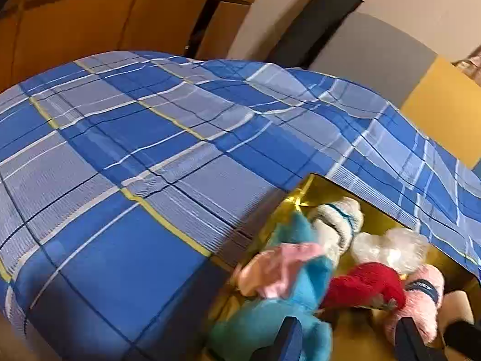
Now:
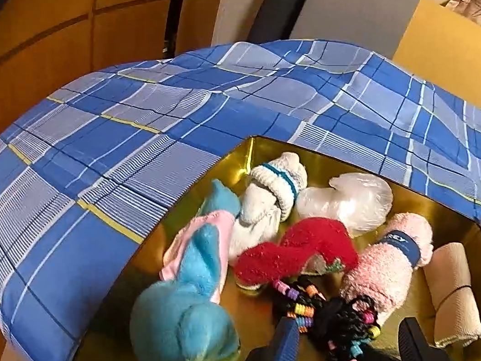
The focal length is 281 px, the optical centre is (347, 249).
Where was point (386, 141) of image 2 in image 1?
[399, 193]
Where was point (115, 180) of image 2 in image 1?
[164, 178]
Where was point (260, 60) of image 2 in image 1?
[288, 87]
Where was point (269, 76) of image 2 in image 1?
[299, 107]
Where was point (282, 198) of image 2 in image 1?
[344, 238]
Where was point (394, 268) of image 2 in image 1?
[428, 310]
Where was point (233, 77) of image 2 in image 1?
[266, 100]
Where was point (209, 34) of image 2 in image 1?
[229, 43]
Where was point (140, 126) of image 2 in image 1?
[183, 127]
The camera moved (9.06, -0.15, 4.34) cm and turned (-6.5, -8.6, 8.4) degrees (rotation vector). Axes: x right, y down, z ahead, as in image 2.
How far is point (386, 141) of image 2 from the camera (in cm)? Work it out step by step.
Match in image 1: (399, 193)
Lens distortion: too large to triangulate
Depth by eye: about 45.3 cm
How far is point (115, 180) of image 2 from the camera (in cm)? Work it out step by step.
Match in image 1: (164, 178)
Lens distortion: too large to triangulate
Depth by eye: about 23.0 cm
